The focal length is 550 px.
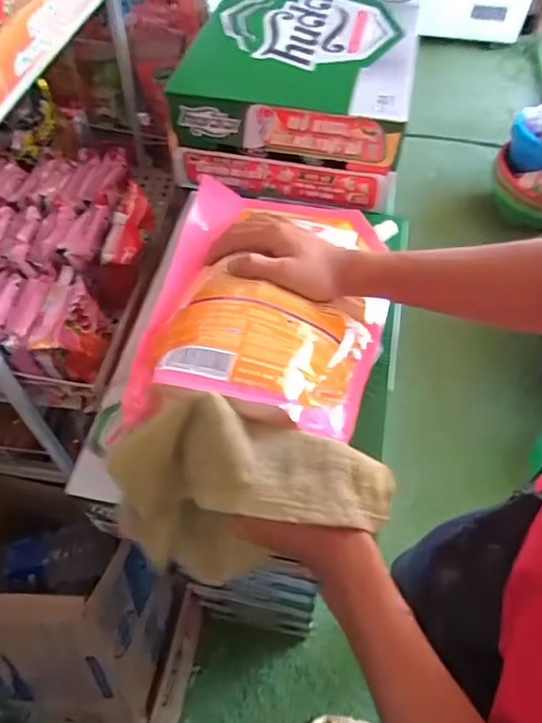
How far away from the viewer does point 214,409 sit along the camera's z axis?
0.37m

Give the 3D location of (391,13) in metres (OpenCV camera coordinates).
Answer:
(0.162, -0.466, 0.731)

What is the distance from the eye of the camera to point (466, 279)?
1.572 ft

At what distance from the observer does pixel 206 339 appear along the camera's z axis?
0.42 meters

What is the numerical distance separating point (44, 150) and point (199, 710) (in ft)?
3.71

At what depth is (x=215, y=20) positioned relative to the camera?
700mm

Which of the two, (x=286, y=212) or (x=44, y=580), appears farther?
(x=44, y=580)

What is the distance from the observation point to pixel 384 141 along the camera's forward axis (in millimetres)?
595

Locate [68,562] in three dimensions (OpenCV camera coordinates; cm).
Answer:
(-30.6, 30.5, 82.9)

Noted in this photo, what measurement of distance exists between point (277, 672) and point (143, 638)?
435mm

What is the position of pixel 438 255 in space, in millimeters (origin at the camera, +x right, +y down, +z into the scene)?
(150, -95, 490)

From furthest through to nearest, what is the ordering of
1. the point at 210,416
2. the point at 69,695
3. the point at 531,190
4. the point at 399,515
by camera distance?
the point at 531,190, the point at 399,515, the point at 69,695, the point at 210,416

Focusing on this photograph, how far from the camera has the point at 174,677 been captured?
1.00 m

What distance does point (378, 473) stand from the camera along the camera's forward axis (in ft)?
1.31

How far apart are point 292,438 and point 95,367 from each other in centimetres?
34.9

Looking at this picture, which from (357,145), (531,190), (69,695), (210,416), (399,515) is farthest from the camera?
(531,190)

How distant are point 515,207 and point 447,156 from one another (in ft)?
1.47

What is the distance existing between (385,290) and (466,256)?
7.5 cm

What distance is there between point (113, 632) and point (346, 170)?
67.9 cm

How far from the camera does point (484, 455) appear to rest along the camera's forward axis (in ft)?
4.95

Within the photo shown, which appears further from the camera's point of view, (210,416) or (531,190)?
(531,190)

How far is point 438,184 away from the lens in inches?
83.06

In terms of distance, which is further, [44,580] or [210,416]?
[44,580]
